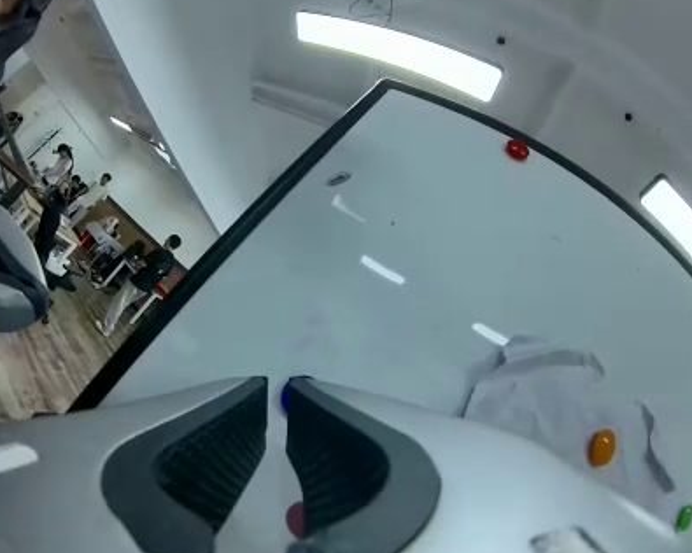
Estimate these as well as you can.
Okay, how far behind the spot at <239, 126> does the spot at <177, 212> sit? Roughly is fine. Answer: The spot at <177, 212> is 1.2 m farther back.
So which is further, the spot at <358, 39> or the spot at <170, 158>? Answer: Looks like the spot at <170, 158>.
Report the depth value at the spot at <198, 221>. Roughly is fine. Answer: Maybe 4.2 m.
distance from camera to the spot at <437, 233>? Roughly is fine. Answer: I'd estimate 0.2 m.
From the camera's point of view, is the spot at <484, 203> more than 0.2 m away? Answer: yes
